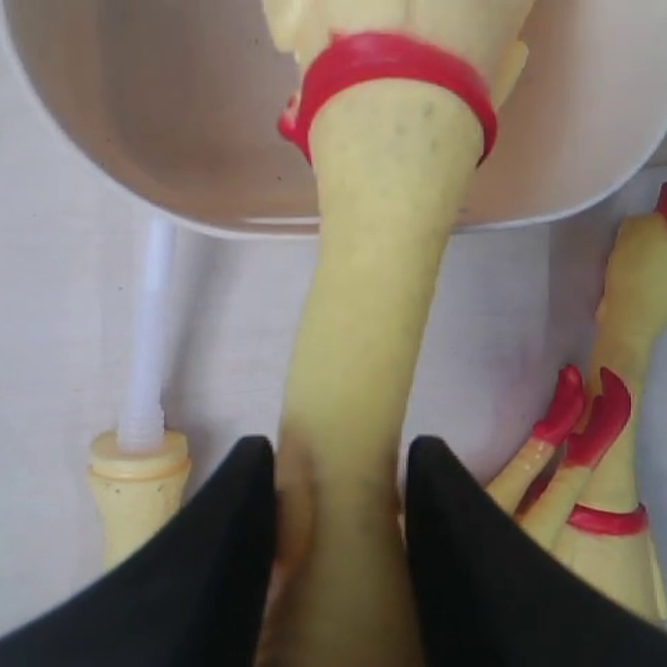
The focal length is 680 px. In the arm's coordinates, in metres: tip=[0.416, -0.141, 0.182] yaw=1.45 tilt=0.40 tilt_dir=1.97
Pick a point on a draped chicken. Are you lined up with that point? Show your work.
Draped chicken: pixel (373, 278)
Going straight down, the gripper lands at: (344, 484)
Error right in the image ≈ 0.007 m
Error up in the image ≈ 0.036 m
Image right, in the arm's axes = (cos(yaw), sin(yaw)) = (cos(1.45), sin(1.45)) = (0.121, 0.993)
Image up, in the arm's axes = (-sin(yaw), cos(yaw)) = (-0.993, 0.121)
Move = error right * image right + error up * image up = 0.007 * (0.121, 0.993) + 0.036 * (-0.993, 0.121) = (-0.035, 0.011) m
Target = tip + move = (0.416, -0.141) + (-0.035, 0.011) = (0.381, -0.130) m
Length of the move = sqrt((-0.035)^2 + 0.011^2) = 0.037 m
Lined up (within 0.02 m)? 0.037 >= 0.02, so no
